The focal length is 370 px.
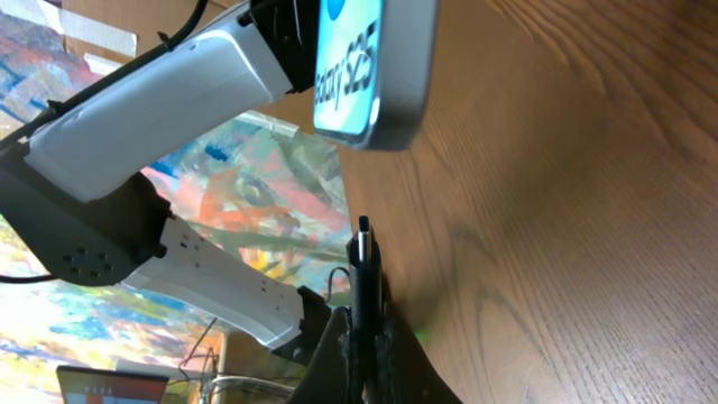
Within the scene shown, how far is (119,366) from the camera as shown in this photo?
1682mm

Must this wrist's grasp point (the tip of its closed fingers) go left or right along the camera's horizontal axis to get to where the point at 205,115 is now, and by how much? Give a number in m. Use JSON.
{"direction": "left", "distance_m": 0.101}

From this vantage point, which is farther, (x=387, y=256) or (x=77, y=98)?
(x=387, y=256)

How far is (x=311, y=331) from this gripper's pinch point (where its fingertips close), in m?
0.368

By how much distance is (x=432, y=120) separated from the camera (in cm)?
56.8

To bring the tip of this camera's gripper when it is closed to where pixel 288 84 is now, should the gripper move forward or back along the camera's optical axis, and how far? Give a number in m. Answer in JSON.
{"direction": "forward", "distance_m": 0.141}

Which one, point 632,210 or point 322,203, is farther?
point 322,203

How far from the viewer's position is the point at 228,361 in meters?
1.393

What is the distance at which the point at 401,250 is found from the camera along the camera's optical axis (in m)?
0.560

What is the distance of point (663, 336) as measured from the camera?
248mm

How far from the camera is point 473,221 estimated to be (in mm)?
436

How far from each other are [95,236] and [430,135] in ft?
1.461

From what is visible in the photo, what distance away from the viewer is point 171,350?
5.459 ft

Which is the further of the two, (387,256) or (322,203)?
(322,203)

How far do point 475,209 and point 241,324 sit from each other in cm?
30.0

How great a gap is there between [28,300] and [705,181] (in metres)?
1.798

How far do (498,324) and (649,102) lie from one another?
0.781ft

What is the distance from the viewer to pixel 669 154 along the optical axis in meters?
0.271

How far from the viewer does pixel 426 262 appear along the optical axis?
49.7cm

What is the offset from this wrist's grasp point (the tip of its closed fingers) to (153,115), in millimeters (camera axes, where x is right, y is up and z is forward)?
(-134, 91, 145)

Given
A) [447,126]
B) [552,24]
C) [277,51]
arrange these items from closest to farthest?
[277,51]
[552,24]
[447,126]

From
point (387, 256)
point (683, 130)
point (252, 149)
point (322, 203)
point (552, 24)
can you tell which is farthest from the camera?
point (322, 203)

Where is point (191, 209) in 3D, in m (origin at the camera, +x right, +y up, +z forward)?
(-0.477, -0.027, 1.055)

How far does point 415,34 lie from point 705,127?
0.320m

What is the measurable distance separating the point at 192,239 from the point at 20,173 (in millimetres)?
152

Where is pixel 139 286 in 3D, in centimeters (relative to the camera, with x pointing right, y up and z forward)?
(-19.3, -7.7, 32.3)

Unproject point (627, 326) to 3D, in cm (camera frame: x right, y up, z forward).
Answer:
(20.2, -9.3, 26.7)
